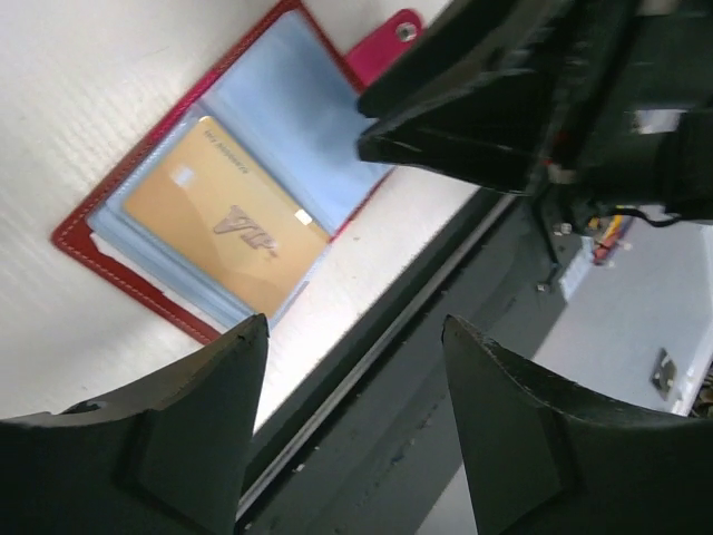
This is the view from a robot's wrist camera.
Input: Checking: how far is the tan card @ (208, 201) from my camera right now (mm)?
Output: Depth: 196 mm.
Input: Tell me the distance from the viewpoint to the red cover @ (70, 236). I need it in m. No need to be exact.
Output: Somewhere near 0.17 m.
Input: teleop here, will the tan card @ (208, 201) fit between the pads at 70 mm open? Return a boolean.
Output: true
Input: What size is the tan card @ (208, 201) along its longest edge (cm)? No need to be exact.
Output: It measures roughly 9 cm.
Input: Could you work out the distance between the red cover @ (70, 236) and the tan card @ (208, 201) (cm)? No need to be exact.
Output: The distance is about 6 cm.
